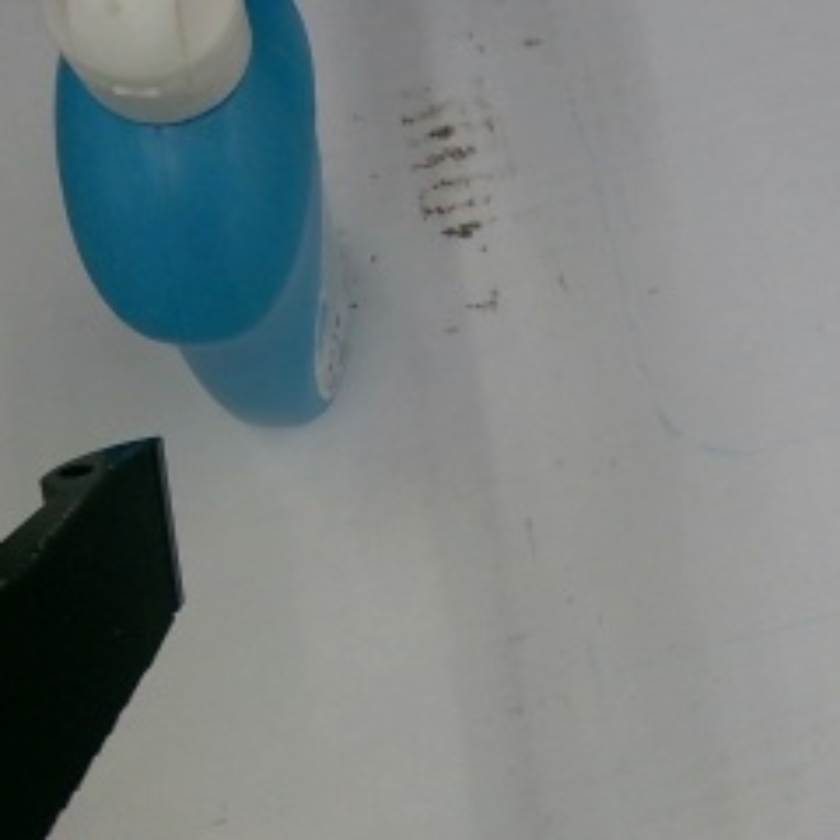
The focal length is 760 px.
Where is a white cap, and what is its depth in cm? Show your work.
Pixel: (155, 54)
Edge pixels: (68, 61), (246, 61)
Apparent size = 246 - 68 = 178 px
True size ~ 3.0 cm
Distance from the camera = focal length * true size / apparent size = 760 * 3.0 / 178 = 12.8 cm
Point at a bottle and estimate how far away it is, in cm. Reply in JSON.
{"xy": [187, 145], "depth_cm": 14.2}
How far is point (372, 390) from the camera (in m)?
0.308
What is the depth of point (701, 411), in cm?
31.5
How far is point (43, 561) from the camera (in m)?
0.068
